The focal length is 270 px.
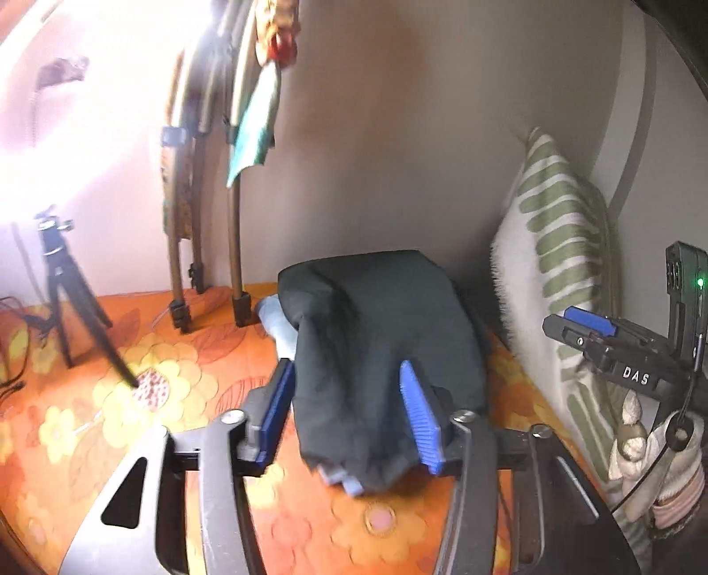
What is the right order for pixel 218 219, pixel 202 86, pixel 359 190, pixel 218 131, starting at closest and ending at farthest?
1. pixel 202 86
2. pixel 218 131
3. pixel 218 219
4. pixel 359 190

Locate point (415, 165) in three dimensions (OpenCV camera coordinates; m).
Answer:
(0.105, -0.200, 0.387)

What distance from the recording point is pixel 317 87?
26.9cm

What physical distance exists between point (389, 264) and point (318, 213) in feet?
0.427

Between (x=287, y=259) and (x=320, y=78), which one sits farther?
(x=287, y=259)

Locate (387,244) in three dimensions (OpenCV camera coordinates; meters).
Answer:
(0.067, -0.083, 0.474)

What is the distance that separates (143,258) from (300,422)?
314mm

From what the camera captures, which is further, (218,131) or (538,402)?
(538,402)

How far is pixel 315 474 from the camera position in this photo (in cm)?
21.4

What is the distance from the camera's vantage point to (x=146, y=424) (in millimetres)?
194

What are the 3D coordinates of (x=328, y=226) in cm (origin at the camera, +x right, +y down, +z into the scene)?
(-3.3, -10.0, 41.0)

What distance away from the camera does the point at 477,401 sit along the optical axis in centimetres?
25.5

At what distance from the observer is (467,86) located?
0.313m

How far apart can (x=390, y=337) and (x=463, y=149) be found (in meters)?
0.347

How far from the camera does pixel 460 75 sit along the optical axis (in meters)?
0.297

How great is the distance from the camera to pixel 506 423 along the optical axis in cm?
30.8

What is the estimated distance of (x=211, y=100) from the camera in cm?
17.8

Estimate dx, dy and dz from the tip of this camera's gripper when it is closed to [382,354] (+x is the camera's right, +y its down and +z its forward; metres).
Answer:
(0.035, 0.033, 0.151)

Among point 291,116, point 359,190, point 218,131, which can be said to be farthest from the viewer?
point 359,190

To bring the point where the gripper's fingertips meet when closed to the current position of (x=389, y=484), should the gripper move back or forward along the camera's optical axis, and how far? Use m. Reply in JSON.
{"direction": "forward", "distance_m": 0.051}

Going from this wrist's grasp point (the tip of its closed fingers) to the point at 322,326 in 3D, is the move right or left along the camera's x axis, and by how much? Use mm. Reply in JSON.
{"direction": "left", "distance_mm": 27}

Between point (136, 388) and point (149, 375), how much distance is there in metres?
0.025

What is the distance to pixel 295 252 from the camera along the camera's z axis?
0.417m

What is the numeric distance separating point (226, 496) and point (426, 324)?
0.293 metres

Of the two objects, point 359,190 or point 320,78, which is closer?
point 320,78

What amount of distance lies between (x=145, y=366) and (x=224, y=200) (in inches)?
9.36

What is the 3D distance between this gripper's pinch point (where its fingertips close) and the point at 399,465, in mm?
133
